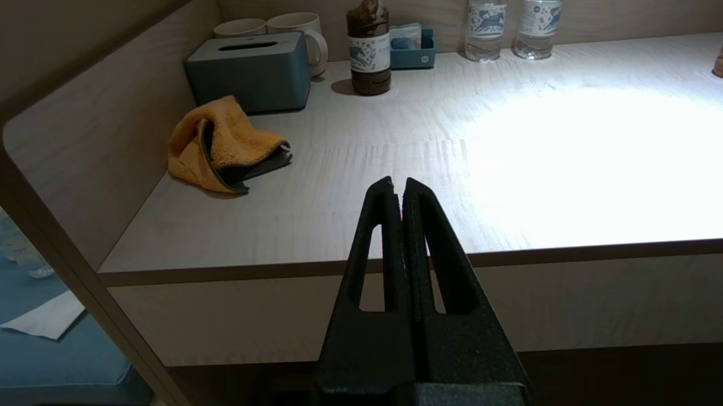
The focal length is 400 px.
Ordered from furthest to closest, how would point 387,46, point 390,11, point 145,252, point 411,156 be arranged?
point 390,11 > point 387,46 > point 411,156 > point 145,252

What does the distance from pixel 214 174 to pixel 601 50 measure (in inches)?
27.41

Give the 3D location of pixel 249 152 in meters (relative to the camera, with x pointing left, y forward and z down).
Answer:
(0.138, 0.501, -0.063)

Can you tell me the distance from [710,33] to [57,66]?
100.1 cm

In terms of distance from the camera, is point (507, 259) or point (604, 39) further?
point (604, 39)

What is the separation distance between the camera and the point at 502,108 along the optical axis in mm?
573

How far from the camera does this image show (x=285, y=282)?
1.248 ft

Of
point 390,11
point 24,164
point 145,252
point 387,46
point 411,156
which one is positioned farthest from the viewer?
point 390,11

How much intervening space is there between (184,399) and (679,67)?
0.885 m

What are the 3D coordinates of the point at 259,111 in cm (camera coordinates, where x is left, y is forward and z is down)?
(15.6, 61.6, -13.9)

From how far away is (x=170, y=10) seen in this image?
0.562m

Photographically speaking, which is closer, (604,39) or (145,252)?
(145,252)

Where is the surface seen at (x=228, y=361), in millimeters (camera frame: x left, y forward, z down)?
(156, 470, 186)

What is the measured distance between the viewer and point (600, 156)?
1.522ft

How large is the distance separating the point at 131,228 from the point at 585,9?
0.798 m

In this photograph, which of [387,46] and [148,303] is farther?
[387,46]

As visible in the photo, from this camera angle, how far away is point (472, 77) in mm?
668

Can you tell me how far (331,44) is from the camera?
75.9 cm

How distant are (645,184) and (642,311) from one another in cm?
13.2

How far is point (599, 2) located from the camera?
70.8cm

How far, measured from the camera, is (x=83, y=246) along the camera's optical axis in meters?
0.365

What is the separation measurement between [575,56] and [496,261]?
20.90 inches

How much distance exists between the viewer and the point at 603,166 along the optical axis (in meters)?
0.449
